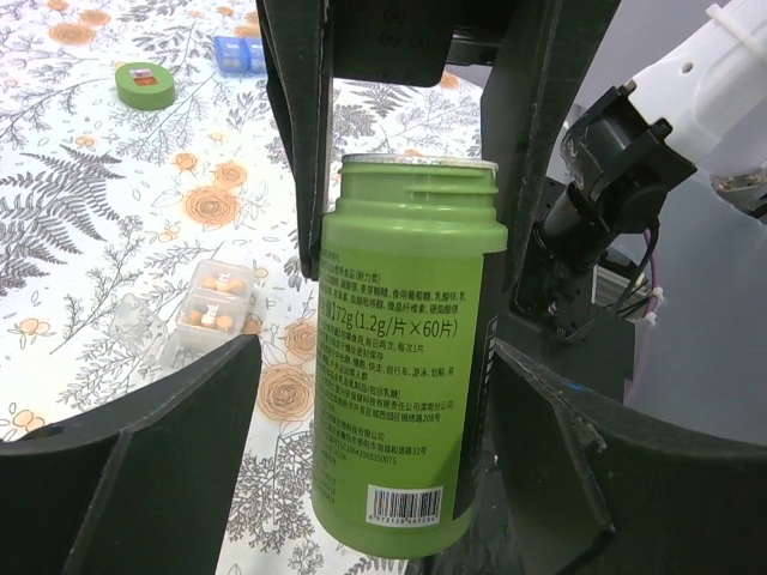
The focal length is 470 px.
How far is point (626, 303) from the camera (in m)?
0.432
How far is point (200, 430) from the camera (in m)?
0.102
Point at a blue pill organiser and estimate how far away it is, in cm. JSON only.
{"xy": [237, 54], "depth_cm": 48.2}
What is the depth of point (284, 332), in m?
0.331
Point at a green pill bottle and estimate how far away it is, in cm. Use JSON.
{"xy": [414, 240], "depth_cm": 10.2}
